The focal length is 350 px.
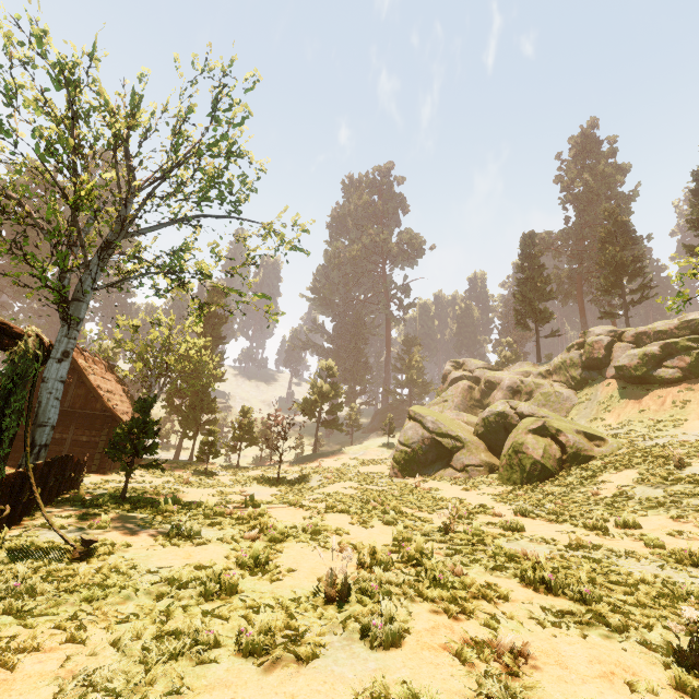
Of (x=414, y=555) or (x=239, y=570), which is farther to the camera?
(x=414, y=555)

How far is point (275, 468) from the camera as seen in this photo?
36.3 m

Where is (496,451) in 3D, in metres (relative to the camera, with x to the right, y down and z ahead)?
(9.49, 6.60, 22.58)

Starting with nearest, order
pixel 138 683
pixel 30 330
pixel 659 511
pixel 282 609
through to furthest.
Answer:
1. pixel 138 683
2. pixel 282 609
3. pixel 30 330
4. pixel 659 511

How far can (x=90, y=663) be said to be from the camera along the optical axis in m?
3.48

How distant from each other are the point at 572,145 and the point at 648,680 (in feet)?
244

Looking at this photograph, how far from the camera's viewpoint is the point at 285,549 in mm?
7531

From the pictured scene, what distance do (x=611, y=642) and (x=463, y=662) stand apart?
2206 millimetres

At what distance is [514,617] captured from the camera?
5070 millimetres

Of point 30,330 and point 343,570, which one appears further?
point 30,330

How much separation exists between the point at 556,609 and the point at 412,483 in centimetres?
1641

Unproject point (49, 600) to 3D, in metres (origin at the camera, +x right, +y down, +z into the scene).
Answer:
(-3.93, 3.29, 4.58)

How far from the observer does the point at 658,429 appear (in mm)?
19281

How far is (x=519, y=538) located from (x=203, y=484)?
754 inches

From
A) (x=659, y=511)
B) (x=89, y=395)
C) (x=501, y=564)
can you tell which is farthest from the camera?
(x=89, y=395)

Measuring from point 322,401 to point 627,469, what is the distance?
30.8m

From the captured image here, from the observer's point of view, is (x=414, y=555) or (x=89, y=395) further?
(x=89, y=395)

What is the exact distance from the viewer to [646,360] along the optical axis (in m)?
22.9

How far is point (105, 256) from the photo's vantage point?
12.7 metres

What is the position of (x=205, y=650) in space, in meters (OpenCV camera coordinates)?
(-1.56, 3.27, 3.79)

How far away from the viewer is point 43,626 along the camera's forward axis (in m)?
3.99

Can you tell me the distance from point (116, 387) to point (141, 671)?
28.7 metres

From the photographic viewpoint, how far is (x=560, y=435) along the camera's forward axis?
18.9 metres
